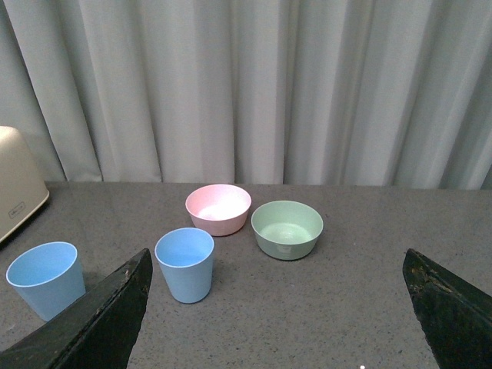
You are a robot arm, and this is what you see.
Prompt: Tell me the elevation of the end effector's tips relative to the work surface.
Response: 27.5 cm

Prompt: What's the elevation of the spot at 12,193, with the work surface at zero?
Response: 7.4 cm

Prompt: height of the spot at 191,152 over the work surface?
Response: 7.8 cm

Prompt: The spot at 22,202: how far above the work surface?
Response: 4.7 cm

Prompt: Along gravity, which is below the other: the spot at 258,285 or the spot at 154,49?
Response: The spot at 258,285

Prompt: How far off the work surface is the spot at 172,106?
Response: 18.2 cm

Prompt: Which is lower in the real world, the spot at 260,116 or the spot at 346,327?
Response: The spot at 346,327

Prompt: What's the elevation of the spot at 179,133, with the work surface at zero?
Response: 12.3 cm

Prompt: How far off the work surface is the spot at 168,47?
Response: 29.5 cm

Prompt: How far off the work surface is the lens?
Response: 34.4 cm

